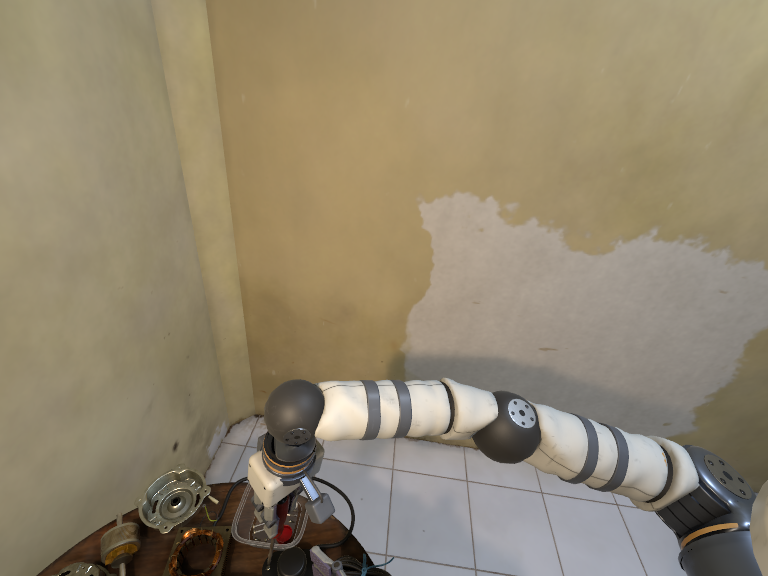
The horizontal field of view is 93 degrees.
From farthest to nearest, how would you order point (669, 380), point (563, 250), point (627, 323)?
1. point (669, 380)
2. point (627, 323)
3. point (563, 250)

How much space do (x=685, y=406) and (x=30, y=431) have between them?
1.87 meters

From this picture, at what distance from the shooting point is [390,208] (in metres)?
1.04

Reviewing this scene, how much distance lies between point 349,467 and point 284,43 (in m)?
1.42

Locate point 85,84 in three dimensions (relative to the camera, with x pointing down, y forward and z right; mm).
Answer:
(-357, 645, -524)

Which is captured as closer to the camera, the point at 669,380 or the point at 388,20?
the point at 388,20

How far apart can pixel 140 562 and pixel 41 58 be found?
2.779 ft

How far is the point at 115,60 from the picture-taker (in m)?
0.70

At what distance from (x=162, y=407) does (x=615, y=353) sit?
1.43 m

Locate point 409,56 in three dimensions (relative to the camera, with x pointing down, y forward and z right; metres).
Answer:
(-0.529, 0.839, 0.058)

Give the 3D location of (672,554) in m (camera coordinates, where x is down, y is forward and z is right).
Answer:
(0.963, 1.328, 1.043)

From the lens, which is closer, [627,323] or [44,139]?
[44,139]

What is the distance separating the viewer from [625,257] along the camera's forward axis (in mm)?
1053

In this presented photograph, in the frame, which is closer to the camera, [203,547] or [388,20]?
[203,547]

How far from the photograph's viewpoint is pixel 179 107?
88.7cm

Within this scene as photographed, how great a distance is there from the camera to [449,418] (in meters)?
0.44

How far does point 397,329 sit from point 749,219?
3.336 ft

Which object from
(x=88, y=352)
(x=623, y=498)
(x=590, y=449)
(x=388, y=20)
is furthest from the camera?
(x=623, y=498)

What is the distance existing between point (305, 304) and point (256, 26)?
2.543ft

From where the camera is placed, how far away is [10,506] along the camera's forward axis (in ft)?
2.04

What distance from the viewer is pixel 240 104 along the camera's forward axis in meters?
0.93

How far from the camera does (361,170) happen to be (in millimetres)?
990

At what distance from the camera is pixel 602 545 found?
4.350 feet
